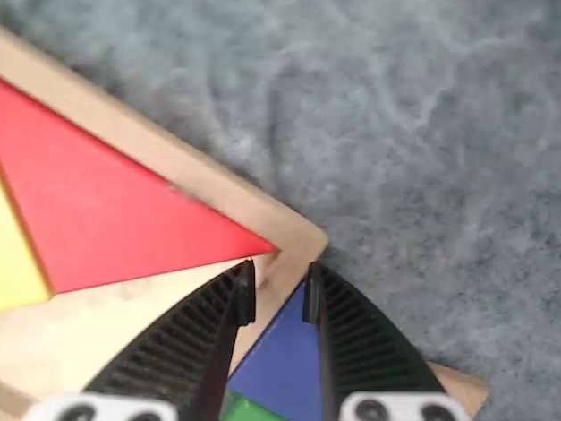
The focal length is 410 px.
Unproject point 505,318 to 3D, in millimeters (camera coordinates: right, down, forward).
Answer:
(78, 37, 143)

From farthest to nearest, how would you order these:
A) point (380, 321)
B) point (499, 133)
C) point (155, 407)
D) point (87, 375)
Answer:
1. point (87, 375)
2. point (499, 133)
3. point (380, 321)
4. point (155, 407)

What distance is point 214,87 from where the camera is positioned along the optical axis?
0.381ft

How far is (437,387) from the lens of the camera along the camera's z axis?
82mm

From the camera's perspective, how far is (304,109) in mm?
119

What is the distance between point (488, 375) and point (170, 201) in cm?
12.8

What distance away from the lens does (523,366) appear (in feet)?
0.488

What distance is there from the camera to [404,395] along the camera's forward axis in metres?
0.079

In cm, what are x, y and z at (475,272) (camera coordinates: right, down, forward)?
(6.5, 2.1, 13.7)

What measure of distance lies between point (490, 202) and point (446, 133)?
27mm

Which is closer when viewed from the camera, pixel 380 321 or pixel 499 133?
pixel 380 321

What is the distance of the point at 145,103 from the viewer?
11.7cm

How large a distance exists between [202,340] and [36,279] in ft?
0.215

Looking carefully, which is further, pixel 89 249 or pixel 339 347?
pixel 89 249

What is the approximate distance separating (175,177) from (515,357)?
0.438 feet

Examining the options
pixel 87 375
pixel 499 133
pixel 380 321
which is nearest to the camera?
pixel 380 321

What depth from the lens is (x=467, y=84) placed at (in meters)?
0.118

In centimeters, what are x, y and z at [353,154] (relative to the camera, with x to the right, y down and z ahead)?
(2.2, -1.7, 12.3)

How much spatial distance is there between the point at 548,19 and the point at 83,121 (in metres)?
0.132

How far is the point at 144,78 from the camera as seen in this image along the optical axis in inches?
4.53

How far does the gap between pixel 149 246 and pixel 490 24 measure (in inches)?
4.57

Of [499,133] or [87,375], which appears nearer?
[499,133]

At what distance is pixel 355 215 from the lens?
0.130m
